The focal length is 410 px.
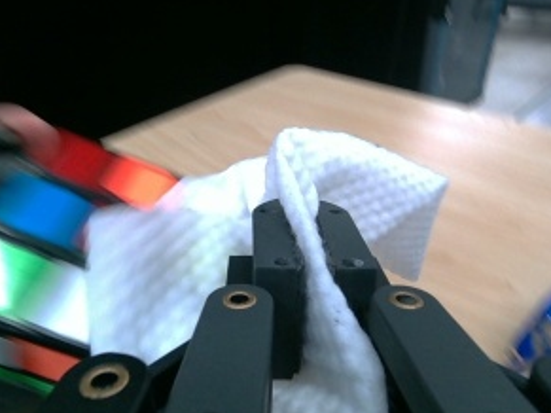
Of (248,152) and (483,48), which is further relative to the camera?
(483,48)

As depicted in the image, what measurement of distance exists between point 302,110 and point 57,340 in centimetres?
43.7

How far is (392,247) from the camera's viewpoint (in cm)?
15.0

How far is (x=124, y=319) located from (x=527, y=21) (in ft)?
12.438

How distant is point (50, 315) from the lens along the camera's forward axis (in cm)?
10.4

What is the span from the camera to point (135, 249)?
12.1cm

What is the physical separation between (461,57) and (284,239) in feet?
6.060

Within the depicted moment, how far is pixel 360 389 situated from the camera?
0.067 meters

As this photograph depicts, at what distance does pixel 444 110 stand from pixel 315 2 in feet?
3.516

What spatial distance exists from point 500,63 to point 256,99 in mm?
2409

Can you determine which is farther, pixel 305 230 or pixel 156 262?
pixel 156 262

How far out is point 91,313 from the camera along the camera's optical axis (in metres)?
0.103

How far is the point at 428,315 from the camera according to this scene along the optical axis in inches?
2.68

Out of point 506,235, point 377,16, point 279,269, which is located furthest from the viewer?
point 377,16

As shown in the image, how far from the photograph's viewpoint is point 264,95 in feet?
1.815

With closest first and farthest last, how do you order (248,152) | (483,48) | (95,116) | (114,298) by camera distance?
(114,298), (248,152), (95,116), (483,48)

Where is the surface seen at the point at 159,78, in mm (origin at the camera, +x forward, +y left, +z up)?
(1146, 325, 358)

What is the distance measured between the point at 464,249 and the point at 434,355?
260 mm

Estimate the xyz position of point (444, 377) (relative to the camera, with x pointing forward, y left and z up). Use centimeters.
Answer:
(5.4, -2.2, -2.2)

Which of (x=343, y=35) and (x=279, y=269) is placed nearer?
(x=279, y=269)

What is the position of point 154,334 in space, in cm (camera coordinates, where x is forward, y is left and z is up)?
(9.9, 3.0, -3.1)

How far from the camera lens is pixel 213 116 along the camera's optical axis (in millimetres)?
508

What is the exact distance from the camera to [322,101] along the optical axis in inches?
20.64
